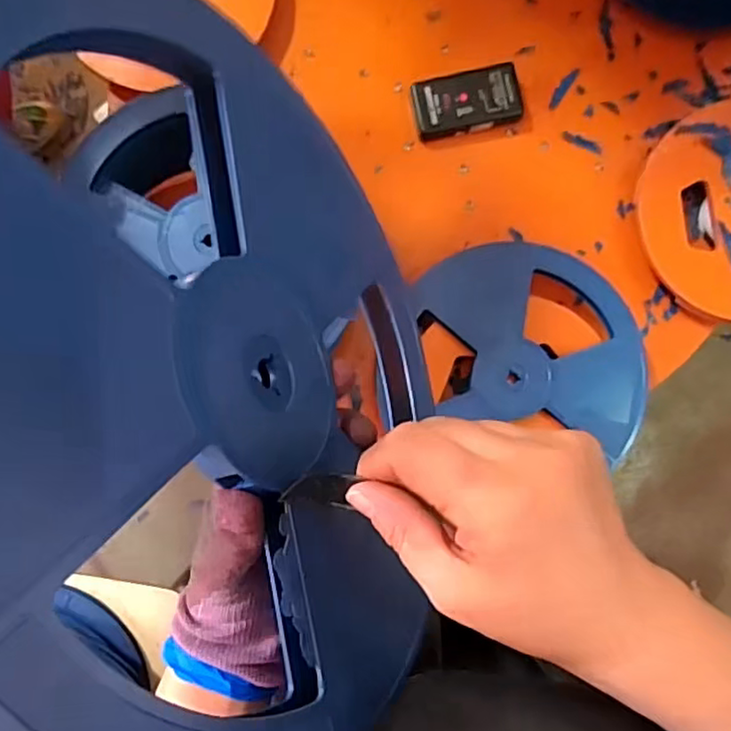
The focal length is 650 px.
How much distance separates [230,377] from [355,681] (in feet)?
0.48

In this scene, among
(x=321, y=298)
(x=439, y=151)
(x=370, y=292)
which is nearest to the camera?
(x=321, y=298)

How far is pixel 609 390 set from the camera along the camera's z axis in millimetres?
787

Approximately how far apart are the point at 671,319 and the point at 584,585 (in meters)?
0.72

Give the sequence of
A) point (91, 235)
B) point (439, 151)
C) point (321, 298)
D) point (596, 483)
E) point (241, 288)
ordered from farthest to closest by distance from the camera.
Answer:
1. point (439, 151)
2. point (321, 298)
3. point (241, 288)
4. point (596, 483)
5. point (91, 235)

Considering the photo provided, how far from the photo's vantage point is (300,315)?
1.015ft

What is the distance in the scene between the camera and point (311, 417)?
299 mm

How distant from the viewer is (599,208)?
87.4 cm

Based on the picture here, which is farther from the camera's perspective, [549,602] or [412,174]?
[412,174]

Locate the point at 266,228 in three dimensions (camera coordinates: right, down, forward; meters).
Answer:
(-0.047, -0.060, 0.309)

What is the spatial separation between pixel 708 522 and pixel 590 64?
2.901ft

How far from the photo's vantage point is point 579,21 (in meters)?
0.90

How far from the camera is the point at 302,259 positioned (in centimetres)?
32.8

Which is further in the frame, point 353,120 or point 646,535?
point 646,535

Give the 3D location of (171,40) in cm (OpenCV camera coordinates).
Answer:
(-7.9, -12.7, 27.9)

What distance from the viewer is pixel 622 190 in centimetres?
86.8

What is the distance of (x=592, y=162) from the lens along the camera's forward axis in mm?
878

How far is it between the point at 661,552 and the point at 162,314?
4.202ft

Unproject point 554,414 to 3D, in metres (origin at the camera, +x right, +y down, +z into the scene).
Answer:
(0.223, 0.064, 0.782)

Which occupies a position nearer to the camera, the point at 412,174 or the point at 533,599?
the point at 533,599

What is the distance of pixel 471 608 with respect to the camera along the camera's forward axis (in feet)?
0.77

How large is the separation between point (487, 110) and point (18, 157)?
0.74 meters

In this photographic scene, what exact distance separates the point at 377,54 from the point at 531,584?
819 mm
